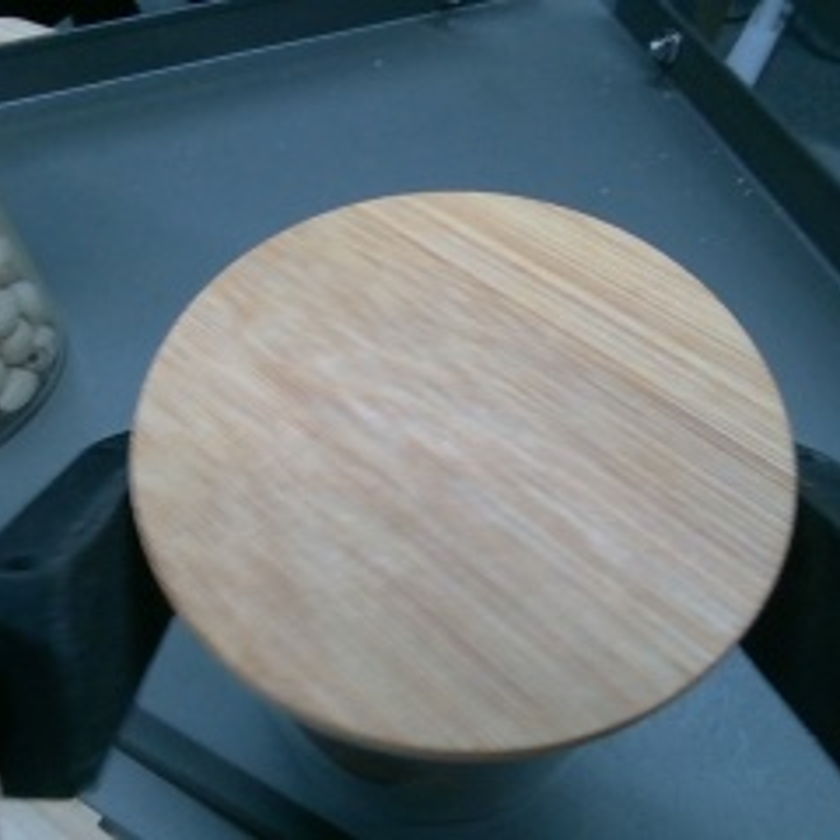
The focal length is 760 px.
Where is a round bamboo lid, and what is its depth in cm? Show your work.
Position in the image: (463, 456)
Opposite edges: (134, 476), (792, 476)
Apparent span = 792 - 134 = 658 px
True span ~ 5.8 cm
Depth = focal length * true span / apparent span = 760 * 5.8 / 658 = 6.7 cm
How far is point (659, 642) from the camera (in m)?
0.06
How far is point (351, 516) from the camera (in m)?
0.07
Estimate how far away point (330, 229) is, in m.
0.08
